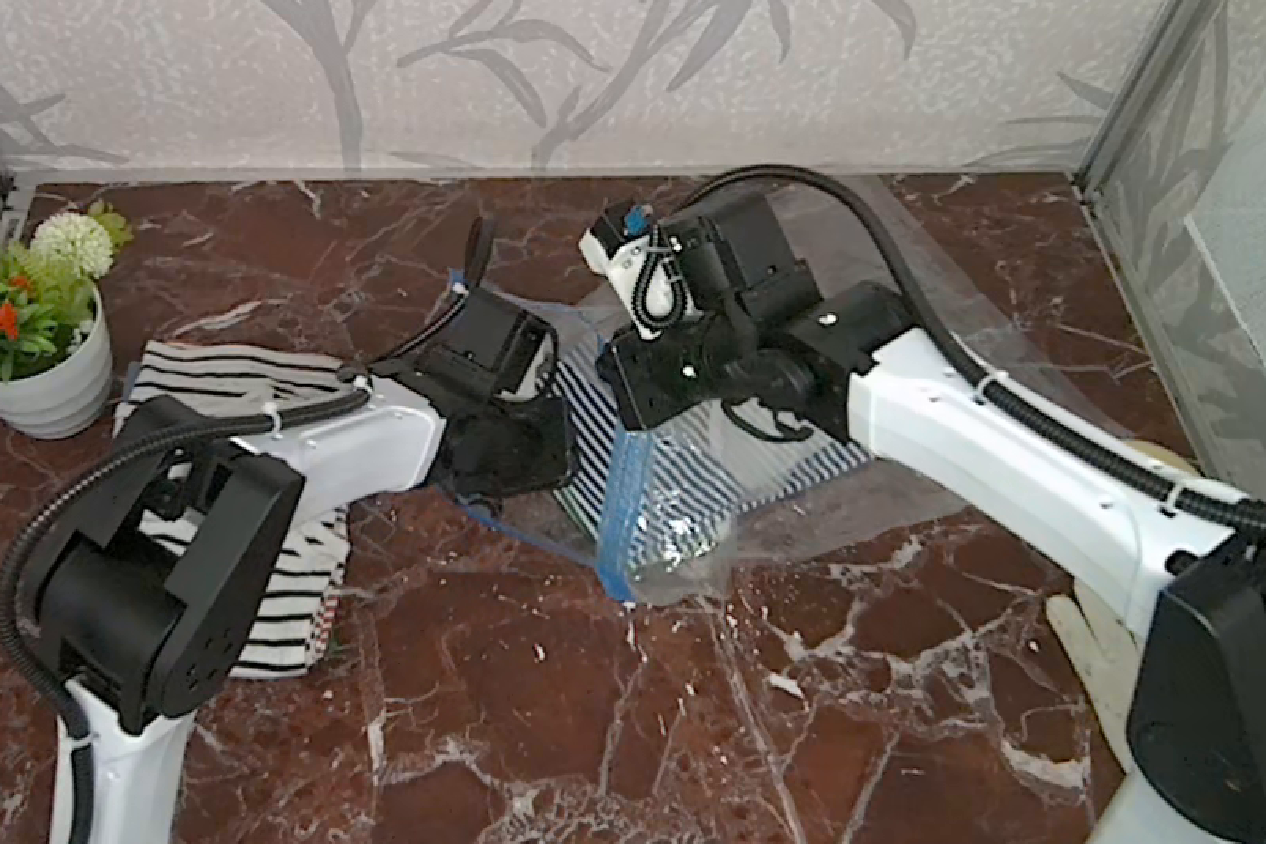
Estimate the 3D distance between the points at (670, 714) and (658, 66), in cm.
62.5
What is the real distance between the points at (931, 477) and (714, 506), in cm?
38.8
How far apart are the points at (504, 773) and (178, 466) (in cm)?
41.3
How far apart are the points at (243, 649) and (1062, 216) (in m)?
0.997
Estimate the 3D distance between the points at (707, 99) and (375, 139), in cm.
35.4
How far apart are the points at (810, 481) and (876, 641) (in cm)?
14.2
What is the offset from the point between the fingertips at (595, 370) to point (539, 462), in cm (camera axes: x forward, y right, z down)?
1.6, -4.2, 7.1
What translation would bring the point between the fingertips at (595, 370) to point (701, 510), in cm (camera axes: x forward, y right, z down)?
8.9, 9.5, 12.3
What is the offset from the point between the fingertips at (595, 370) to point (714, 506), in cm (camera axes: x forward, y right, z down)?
9.1, 10.6, 12.0
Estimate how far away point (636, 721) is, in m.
0.875
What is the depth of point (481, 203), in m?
1.220
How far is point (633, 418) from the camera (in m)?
0.766
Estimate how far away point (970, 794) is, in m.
0.840
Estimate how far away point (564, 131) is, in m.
1.238
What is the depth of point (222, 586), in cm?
52.5
